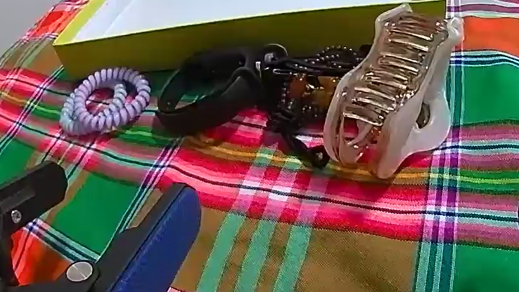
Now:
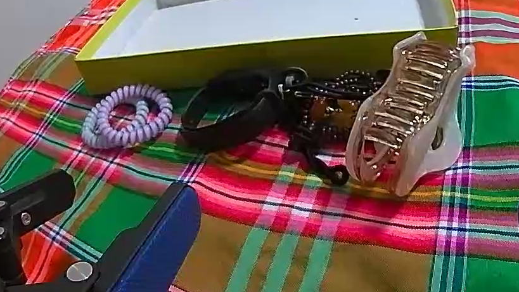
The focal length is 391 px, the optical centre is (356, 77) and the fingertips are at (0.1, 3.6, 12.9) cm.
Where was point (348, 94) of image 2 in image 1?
[329, 71]
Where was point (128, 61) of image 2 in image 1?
[106, 44]
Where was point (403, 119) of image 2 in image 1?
[386, 95]
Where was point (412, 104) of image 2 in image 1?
[395, 79]
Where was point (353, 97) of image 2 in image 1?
[334, 74]
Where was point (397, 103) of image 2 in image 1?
[380, 78]
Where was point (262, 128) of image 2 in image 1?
[239, 108]
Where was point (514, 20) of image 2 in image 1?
out of view
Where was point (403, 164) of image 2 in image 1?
[386, 143]
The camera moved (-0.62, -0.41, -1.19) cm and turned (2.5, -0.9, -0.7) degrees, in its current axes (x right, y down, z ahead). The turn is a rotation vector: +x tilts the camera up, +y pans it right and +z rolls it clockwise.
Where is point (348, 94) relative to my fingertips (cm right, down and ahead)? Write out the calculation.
In image 1: (329, 71)
Lens distortion: small
With the camera's turn undone = (329, 71) rotated by (-2.5, 0.9, 0.7) degrees = (335, 88)
Disparity in x = 335 - 348 = -13 px
Pixels from centre = 335 - 356 = -21 px
Depth = (focal length * move right - pixels from centre * move ahead) / disparity = (391 * (-0.62) - (-21) * (-1.19)) / (-13) = (-242.42 - 24.99) / (-13) = -267.41 / (-13) = 20.6 cm
Right of the camera = (x - centre x) * depth / focal length = (348 - 356) * 20.6 / 391 = -0.4 cm
Down from the camera = (y - centre y) * depth / focal length = (94 - 77) * 20.6 / 391 = 0.9 cm
From the fingertips = (right, down, depth) - fingertips = (-0.4, 0.9, 20.6) - (0.1, 3.6, 12.9) = (-0.5, -2.7, 7.7) cm
Between the fingers? no
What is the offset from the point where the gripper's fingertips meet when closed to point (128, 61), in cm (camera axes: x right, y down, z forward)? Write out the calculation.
In image 1: (106, 44)
Lens distortion: too large to triangulate
Depth by eye: about 23.4 cm
Right of the camera: about -15.5 cm
Down from the camera: about -1.1 cm
From the fingertips = (right, down, depth) - fingertips = (-15.5, -1.1, 23.4) - (0.1, 3.6, 12.9) = (-15.6, -4.7, 10.5) cm
Between the fingers? no
